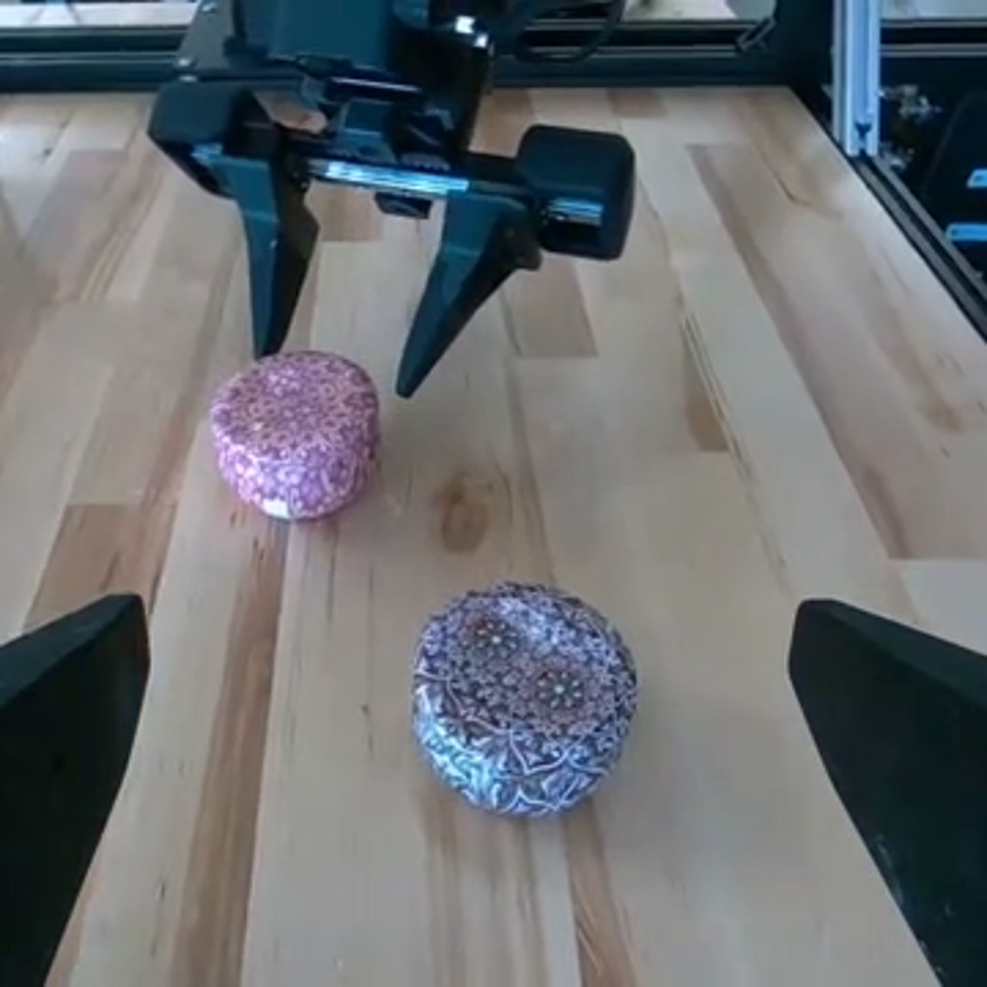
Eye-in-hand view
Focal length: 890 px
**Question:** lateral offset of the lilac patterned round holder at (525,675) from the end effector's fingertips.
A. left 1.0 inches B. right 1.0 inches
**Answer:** B.

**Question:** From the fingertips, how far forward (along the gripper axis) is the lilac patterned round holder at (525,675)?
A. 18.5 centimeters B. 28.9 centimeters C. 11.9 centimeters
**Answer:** C.

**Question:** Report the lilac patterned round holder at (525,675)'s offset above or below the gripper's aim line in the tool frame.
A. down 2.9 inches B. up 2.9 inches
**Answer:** A.

